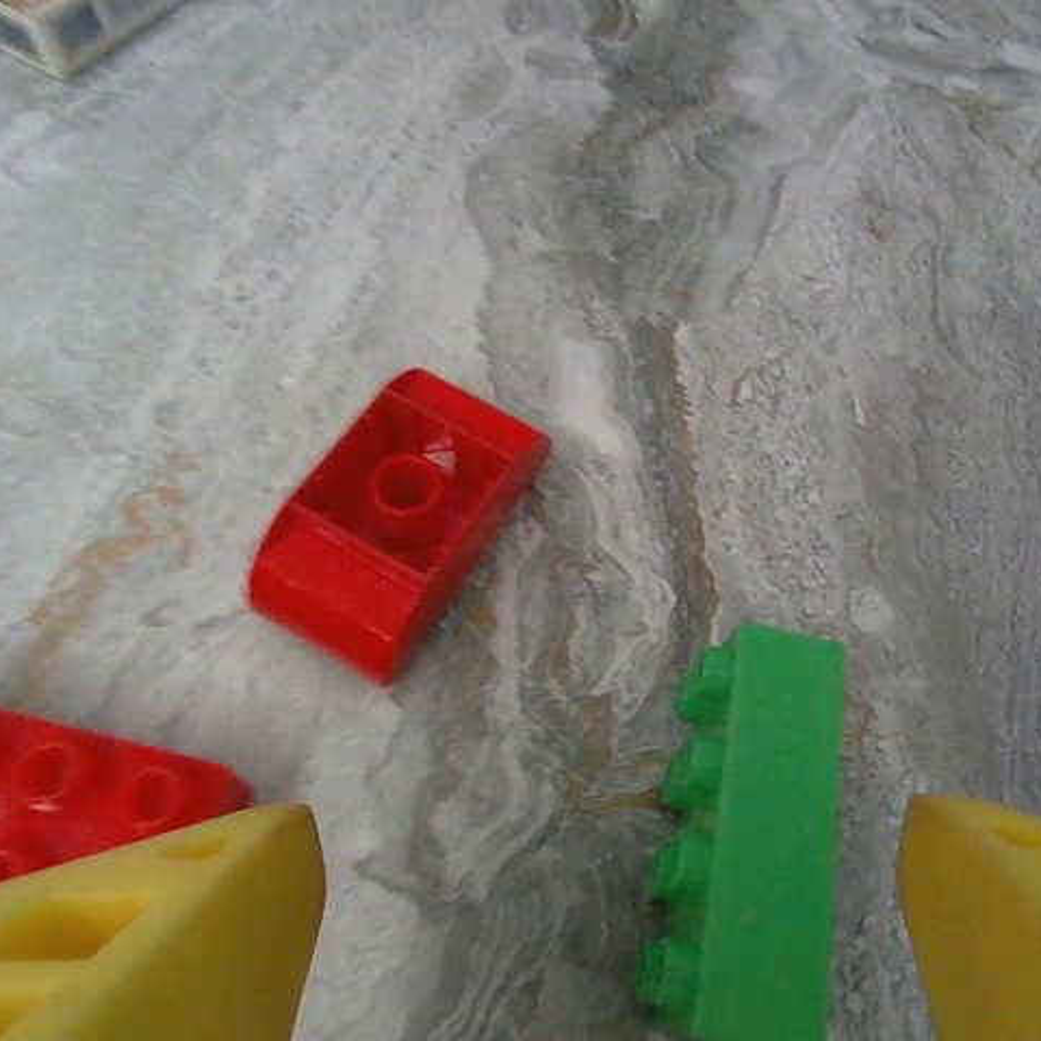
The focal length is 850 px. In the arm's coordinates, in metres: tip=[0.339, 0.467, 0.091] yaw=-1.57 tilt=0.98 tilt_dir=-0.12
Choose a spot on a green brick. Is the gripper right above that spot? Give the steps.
Green brick: pixel (757, 870)
Where the gripper would land: (549, 907)
Gap right in the image ~ 0.028 m
Gap up in the image ~ 0.002 m
Image right, in the arm's axes = (cos(yaw), sin(yaw)) = (cos(-1.57), sin(-1.57)) = (0.001, -1.000)
Image up, in the arm's axes = (-sin(yaw), cos(yaw)) = (1.000, 0.001)
Move = gap right * image right + gap up * image up = 0.028 * (0.001, -1.000) + 0.002 * (1.000, 0.001) = (0.002, -0.028) m
Target = tip + move = (0.339, 0.467) + (0.002, -0.028) = (0.341, 0.439) m
Distance to move = sqrt(0.002**2 + (-0.028)**2) = 0.028 m
Lined up (within 0.02 m)? 0.028 >= 0.02, so no
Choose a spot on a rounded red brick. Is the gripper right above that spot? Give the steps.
Rounded red brick: pixel (400, 523)
Where the gripper would land: (549, 907)
Gap right in the image ~ -0.032 m
Gap up in the image ~ 0.064 m
Image right, in the arm's axes = (cos(yaw), sin(yaw)) = (cos(-1.57), sin(-1.57)) = (0.001, -1.000)
Image up, in the arm's axes = (-sin(yaw), cos(yaw)) = (1.000, 0.001)
Move = gap right * image right + gap up * image up = -0.032 * (0.001, -1.000) + 0.064 * (1.000, 0.001) = (0.064, 0.032) m
Target = tip + move = (0.339, 0.467) + (0.064, 0.032) = (0.403, 0.499) m
Distance to move = sqrt(0.064**2 + 0.032**2) = 0.072 m
Lined up (within 0.02 m)? 0.072 >= 0.02, so no
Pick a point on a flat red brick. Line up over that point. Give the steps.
Flat red brick: pixel (37, 792)
Where the gripper would land: (549, 907)
Gap right in the image ~ -0.082 m
Gap up in the image ~ 0.014 m
Image right, in the arm's axes = (cos(yaw), sin(yaw)) = (cos(-1.57), sin(-1.57)) = (0.001, -1.000)
Image up, in the arm's axes = (-sin(yaw), cos(yaw)) = (1.000, 0.001)
Move = gap right * image right + gap up * image up = -0.082 * (0.001, -1.000) + 0.014 * (1.000, 0.001) = (0.014, 0.082) m
Target = tip + move = (0.339, 0.467) + (0.014, 0.082) = (0.353, 0.549) m
Distance to move = sqrt(0.014**2 + 0.082**2) = 0.083 m
Lined up before the move (within 0.02 m)? 0.083 >= 0.02, so no
